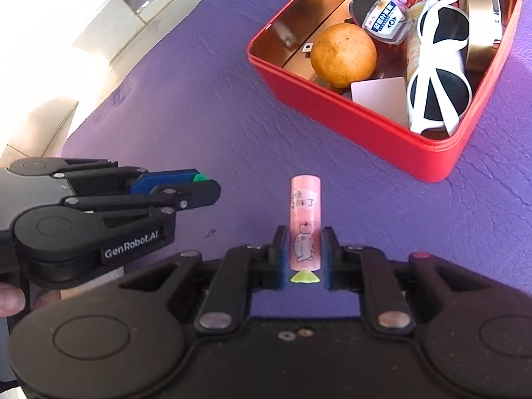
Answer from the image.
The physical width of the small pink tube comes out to 1.4 centimeters.
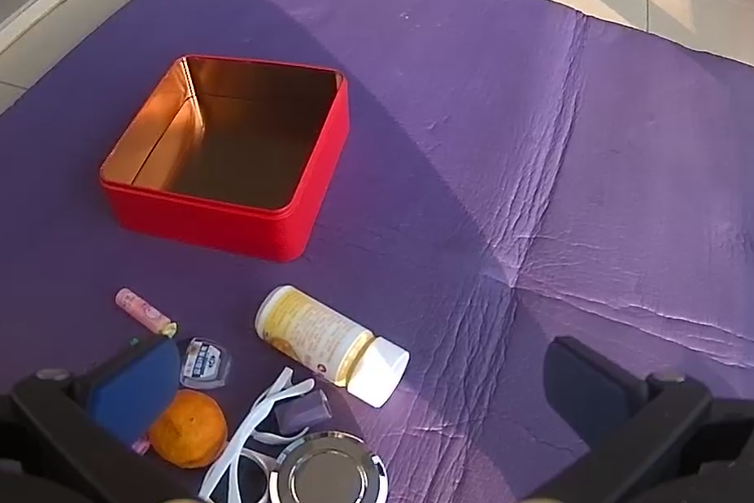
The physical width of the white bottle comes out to 4.6 centimeters.
